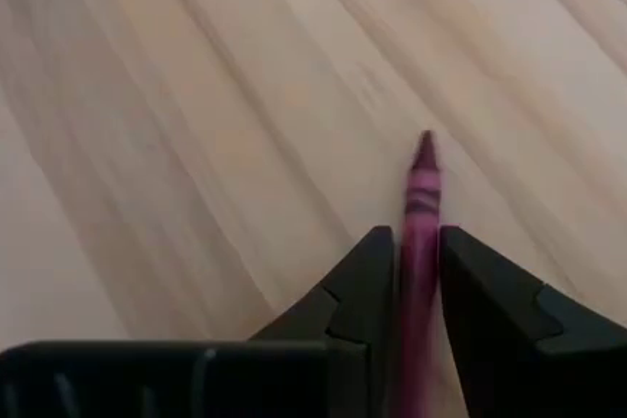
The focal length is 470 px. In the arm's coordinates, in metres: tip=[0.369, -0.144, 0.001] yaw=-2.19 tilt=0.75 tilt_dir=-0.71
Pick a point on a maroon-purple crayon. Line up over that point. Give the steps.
Maroon-purple crayon: at (420, 211)
Going straight down, the gripper lands at: (421, 242)
Offset right in the image: about 0.000 m
Offset up in the image: about 0.007 m
Image right, in the arm's axes = (cos(yaw), sin(yaw)) = (cos(-2.19), sin(-2.19)) = (-0.580, -0.814)
Image up, in the arm's axes = (-sin(yaw), cos(yaw)) = (0.814, -0.580)
Move = offset right * image right + offset up * image up = 0.000 * (-0.580, -0.814) + 0.007 * (0.814, -0.580) = (0.006, -0.004) m
New position = tip + move = (0.369, -0.144) + (0.006, -0.004) = (0.375, -0.148) m
Length of the move = sqrt(0.006^2 + (-0.004)^2) = 0.007 m
Lined up before the move (within 0.02 m)? 0.007 < 0.02, so yes
